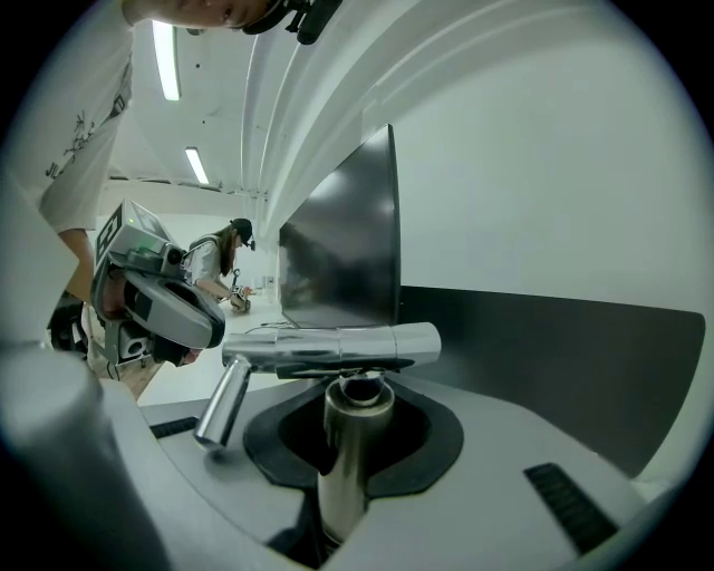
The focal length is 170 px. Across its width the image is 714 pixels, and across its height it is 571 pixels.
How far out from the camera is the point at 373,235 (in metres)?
0.21

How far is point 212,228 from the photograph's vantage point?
326.7 cm

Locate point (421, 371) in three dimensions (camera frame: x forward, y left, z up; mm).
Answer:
(304, -127, -177)

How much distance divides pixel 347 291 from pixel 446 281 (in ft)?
0.71

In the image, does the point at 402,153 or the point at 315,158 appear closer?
the point at 402,153

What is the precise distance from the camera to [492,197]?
244 millimetres

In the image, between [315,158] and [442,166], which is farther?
[315,158]

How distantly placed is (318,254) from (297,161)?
4.505ft

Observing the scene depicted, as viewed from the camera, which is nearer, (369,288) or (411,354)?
(411,354)

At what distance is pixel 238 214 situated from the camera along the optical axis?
141.37 inches

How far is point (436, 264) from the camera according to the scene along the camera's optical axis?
35.4 centimetres

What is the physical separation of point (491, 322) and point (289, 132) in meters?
1.95

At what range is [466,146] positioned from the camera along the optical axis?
26.7 centimetres

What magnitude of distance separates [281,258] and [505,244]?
677 millimetres

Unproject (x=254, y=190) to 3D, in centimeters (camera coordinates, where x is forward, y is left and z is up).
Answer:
(169.8, 124.2, 113.5)

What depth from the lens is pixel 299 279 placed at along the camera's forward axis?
17.73 inches

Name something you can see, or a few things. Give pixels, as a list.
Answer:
- lamp (336, 349)

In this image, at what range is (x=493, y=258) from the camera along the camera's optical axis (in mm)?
252
